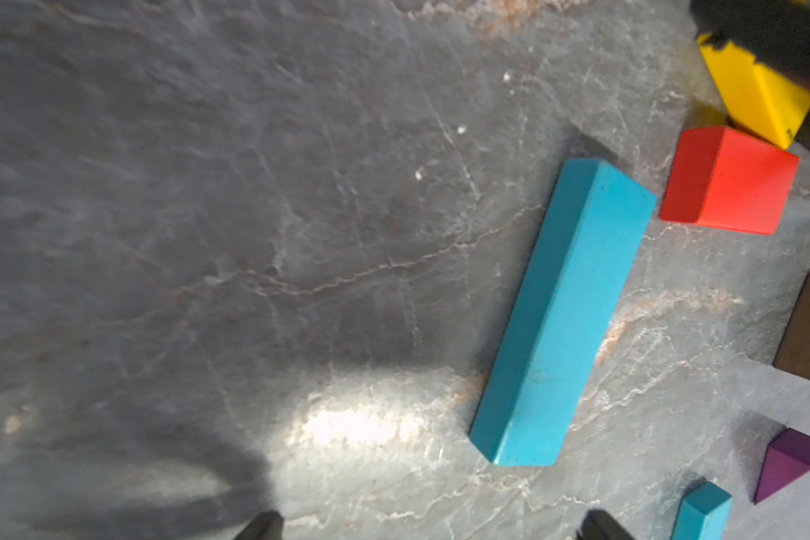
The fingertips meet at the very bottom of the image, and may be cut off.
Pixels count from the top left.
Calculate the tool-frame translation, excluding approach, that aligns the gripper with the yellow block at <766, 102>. The gripper should go 0.118 meters right and 0.091 meters up.
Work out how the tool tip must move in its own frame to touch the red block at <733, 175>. In the end effector's own frame, reaching the red block at <733, 175> takes a move of 0.107 meters right, 0.070 meters up and 0.076 meters forward.
